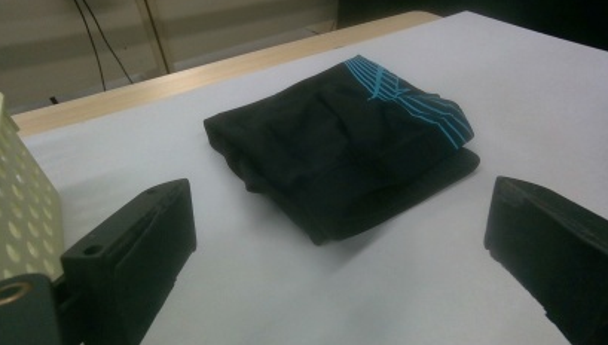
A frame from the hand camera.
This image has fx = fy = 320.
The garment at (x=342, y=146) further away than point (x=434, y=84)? no
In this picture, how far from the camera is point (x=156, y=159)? 272 mm
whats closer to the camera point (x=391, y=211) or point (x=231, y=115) point (x=391, y=211)
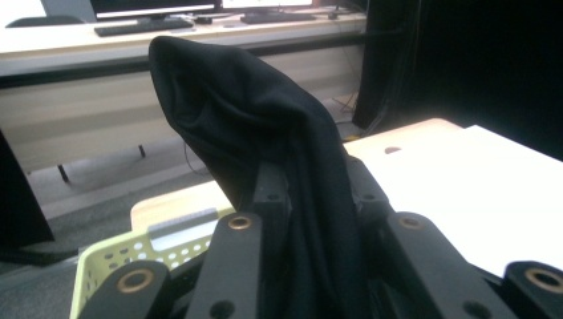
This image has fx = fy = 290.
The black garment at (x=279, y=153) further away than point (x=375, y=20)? no
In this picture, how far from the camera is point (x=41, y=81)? 823 mm
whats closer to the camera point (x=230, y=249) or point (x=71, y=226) point (x=230, y=249)
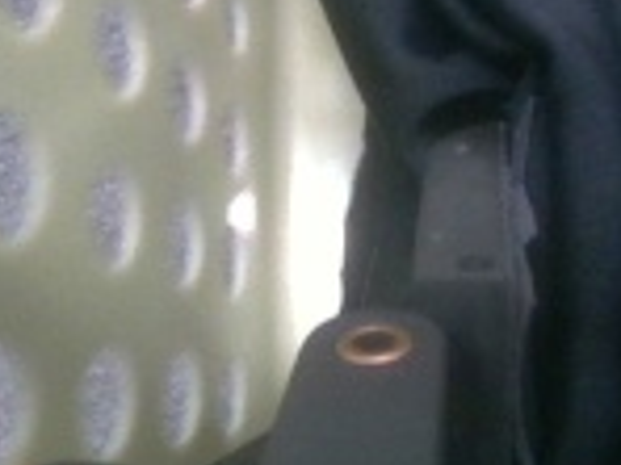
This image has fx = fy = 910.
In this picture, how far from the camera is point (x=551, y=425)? 85 mm
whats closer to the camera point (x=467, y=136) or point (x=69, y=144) point (x=69, y=144)
